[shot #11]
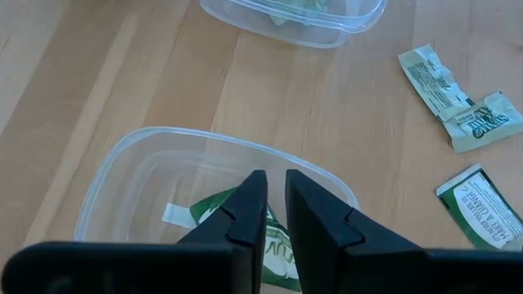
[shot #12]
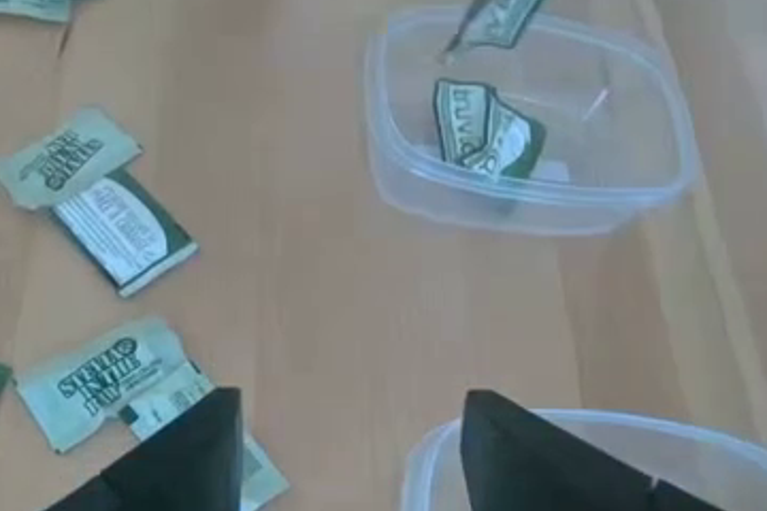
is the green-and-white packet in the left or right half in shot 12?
Left

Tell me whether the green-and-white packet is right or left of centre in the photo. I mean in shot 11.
Right

